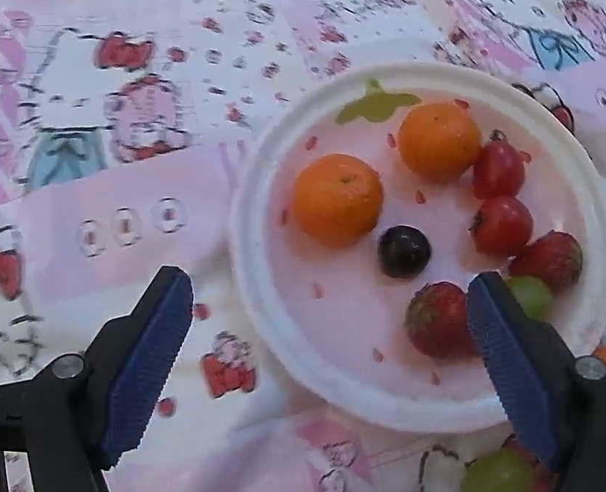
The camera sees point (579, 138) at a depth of 230mm.
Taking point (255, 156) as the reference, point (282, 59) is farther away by 33mm.
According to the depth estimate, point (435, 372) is 202mm from the camera.
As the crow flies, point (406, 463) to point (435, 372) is 46mm.
